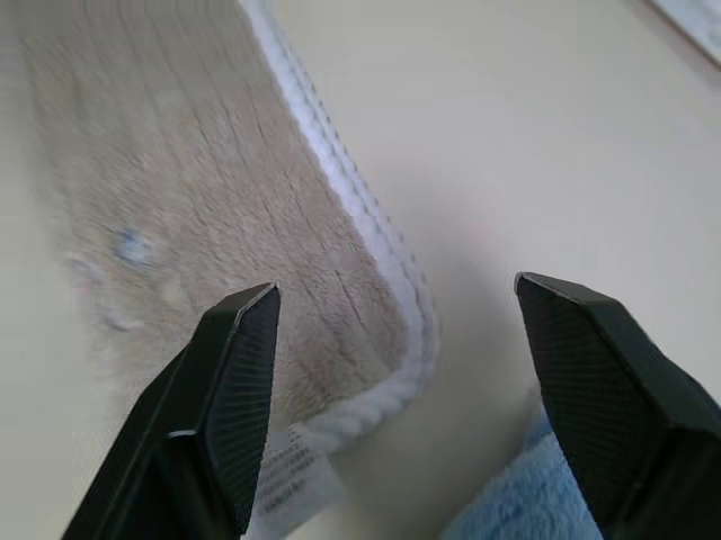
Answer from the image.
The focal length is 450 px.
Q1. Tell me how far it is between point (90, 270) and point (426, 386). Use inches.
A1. 4.4 in.

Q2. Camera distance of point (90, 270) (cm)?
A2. 13.9 cm.

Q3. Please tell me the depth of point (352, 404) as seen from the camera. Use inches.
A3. 5.0 in.

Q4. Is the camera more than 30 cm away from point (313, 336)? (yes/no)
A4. No.

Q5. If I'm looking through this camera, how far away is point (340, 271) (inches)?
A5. 5.7 in.

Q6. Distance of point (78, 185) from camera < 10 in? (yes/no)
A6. Yes.

